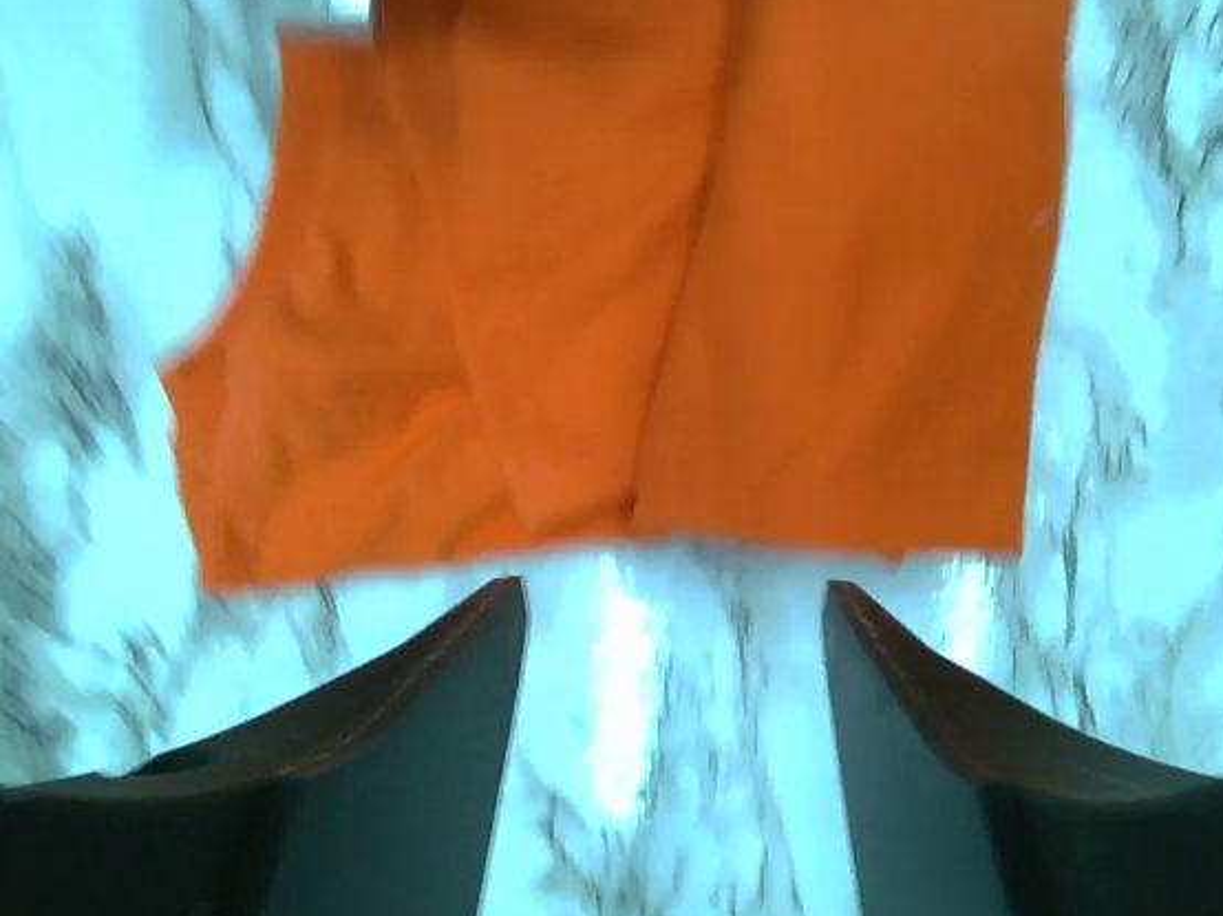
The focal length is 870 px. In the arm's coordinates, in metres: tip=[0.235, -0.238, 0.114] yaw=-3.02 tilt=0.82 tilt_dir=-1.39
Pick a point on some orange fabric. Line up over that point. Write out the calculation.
Orange fabric: pixel (654, 243)
Going straight down, the gripper lands at: (711, 535)
Error right in the image: about -0.014 m
Error up in the image: about 0.080 m
Image right, in the arm's axes = (cos(yaw), sin(yaw)) = (cos(-3.02), sin(-3.02)) = (-0.993, -0.121)
Image up, in the arm's axes = (-sin(yaw), cos(yaw)) = (0.121, -0.993)
Move = error right * image right + error up * image up = -0.014 * (-0.993, -0.121) + 0.080 * (0.121, -0.993) = (0.024, -0.078) m
Goal = tip + move = (0.235, -0.238) + (0.024, -0.078) = (0.259, -0.316) m
Distance to move = sqrt(0.024^2 + (-0.078)^2) = 0.082 m
Lined up already (within 0.02 m)? 0.082 >= 0.02, so no
